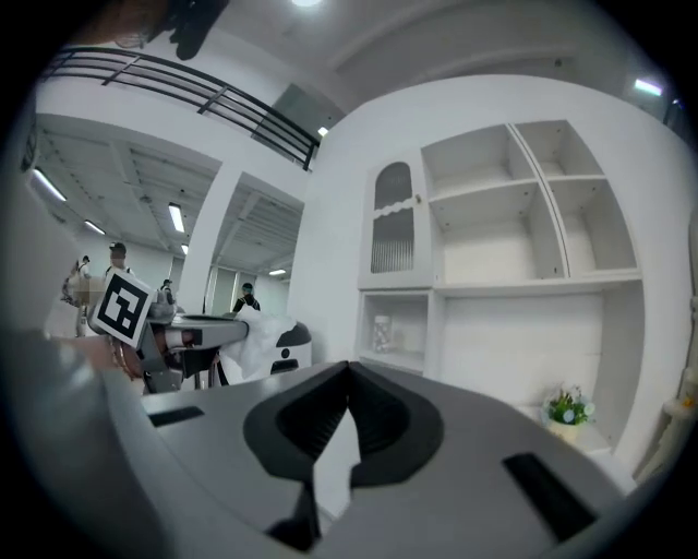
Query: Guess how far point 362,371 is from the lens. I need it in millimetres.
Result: Approx. 92mm.
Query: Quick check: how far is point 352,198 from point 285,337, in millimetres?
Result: Approx. 1127mm.
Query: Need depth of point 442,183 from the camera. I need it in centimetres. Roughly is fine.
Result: Approx. 75cm.
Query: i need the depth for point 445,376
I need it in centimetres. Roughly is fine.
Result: Approx. 59cm.
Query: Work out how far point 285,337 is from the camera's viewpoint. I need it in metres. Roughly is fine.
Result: Approx. 0.82m.
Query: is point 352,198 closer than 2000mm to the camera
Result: Yes.
